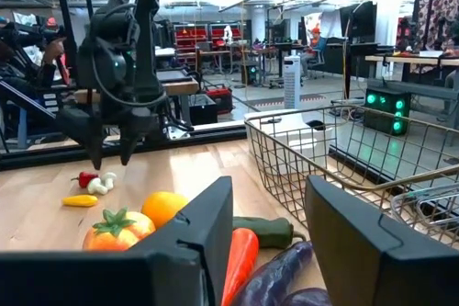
Question: what's the in-plane offset to the orange located at (x=164, y=202) from the tool tip's line
Answer in cm. Answer in a sentence.
Answer: Relative to where the gripper currently aims, the orange located at (x=164, y=202) lies 11.5 centimeters to the left and 16.3 centimeters down.

Question: How far away from the viewer does the orange located at (x=164, y=202) sit (cm)? Answer in a sentence.
Answer: As far as I can tell, the orange located at (x=164, y=202) is 40.6 centimeters from the camera.

